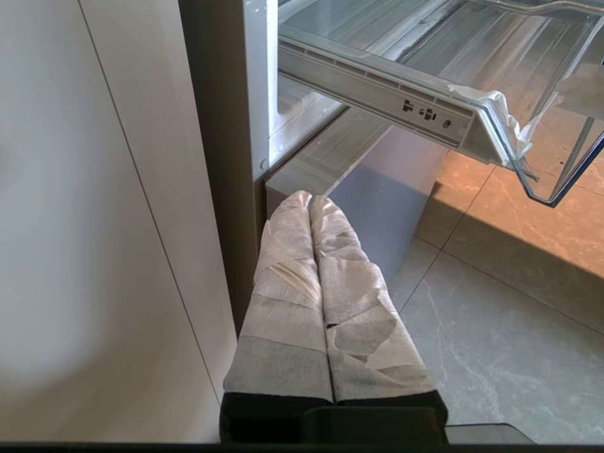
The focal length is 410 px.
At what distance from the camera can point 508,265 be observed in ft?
4.293

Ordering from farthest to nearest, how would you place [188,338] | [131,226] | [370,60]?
[188,338] > [370,60] > [131,226]

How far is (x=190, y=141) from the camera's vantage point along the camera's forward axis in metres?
0.305

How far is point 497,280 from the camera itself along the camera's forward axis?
1.275 metres

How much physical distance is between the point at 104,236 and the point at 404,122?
249mm

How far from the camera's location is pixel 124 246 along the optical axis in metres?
0.291

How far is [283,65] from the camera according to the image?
386mm

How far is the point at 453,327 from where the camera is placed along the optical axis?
117.2cm

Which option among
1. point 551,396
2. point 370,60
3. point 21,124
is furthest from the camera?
point 551,396

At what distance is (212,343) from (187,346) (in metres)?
0.065

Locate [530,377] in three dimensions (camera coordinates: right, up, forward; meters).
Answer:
(0.590, -0.395, 1.102)

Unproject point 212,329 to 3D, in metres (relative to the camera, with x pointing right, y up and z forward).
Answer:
(-0.113, -0.128, 0.503)

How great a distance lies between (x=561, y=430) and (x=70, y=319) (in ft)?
3.846

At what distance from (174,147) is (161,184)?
0.095ft

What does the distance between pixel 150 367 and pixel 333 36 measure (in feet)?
1.284

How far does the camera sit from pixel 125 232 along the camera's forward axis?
11.18 inches

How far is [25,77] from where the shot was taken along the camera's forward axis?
18.0 centimetres

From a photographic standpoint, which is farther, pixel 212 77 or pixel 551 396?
pixel 551 396

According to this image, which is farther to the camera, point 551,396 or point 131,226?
point 551,396

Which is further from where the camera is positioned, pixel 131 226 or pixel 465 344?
pixel 465 344

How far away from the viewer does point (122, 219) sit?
0.276 m

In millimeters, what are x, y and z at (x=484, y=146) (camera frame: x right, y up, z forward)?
(135, 60, 315)

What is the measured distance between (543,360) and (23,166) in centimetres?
128.1
